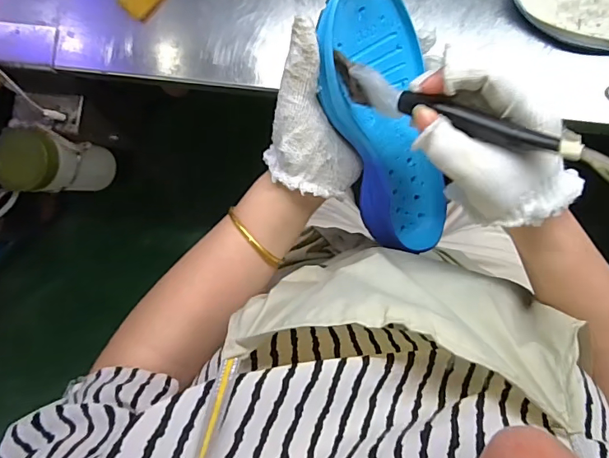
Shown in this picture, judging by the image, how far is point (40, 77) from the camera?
2.105 feet

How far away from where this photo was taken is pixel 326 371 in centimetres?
24.9

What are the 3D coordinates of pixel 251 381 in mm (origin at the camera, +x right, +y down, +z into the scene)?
(-24, 74, 245)

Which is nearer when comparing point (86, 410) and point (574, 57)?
point (86, 410)

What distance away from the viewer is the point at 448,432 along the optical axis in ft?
0.683

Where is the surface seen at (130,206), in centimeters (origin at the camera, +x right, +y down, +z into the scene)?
(-47.2, -7.0, 138.4)

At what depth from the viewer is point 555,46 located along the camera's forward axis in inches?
18.83

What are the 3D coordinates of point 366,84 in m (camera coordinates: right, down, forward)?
(0.041, -0.094, 0.291)

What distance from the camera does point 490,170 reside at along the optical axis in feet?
0.839

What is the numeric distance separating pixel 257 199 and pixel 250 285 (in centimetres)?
6.9

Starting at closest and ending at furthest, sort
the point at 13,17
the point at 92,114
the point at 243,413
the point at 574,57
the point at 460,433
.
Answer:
the point at 460,433 < the point at 243,413 < the point at 574,57 < the point at 13,17 < the point at 92,114

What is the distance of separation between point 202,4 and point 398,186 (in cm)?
34.1

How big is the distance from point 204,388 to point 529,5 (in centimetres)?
49.3

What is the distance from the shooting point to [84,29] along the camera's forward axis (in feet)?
1.850

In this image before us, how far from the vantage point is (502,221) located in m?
0.272

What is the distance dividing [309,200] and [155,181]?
111.5 cm

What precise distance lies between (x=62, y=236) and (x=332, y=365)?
124.7cm

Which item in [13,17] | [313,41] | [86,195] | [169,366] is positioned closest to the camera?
[313,41]

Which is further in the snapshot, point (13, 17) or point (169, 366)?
point (13, 17)

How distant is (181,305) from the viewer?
0.356 meters

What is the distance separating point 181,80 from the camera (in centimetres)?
55.5

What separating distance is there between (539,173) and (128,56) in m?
0.482

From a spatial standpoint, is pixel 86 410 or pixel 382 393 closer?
pixel 382 393
